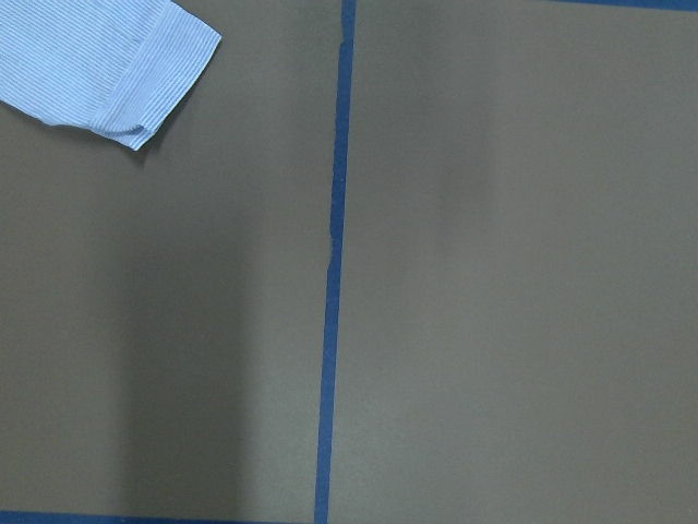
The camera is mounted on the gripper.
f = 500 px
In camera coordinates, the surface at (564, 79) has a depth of 36.4 centimeters.
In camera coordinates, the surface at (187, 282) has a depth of 36.3 centimeters.
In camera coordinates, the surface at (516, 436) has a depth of 37.4 centimeters.
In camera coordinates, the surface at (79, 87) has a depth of 35.4 centimeters.
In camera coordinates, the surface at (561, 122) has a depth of 36.5 centimeters.
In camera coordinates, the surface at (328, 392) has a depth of 36.9 centimeters.
